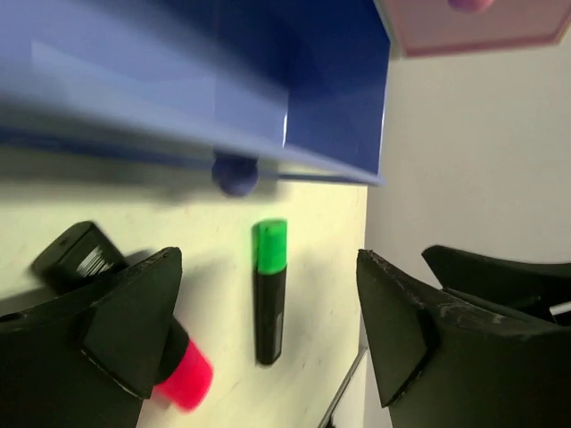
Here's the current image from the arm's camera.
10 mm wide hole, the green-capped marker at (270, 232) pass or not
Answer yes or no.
no
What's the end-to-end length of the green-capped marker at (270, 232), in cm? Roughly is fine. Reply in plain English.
End to end, the green-capped marker at (270, 232) spans about 11 cm.
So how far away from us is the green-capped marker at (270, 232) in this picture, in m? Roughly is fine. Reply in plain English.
The green-capped marker at (270, 232) sits 0.23 m from the camera.
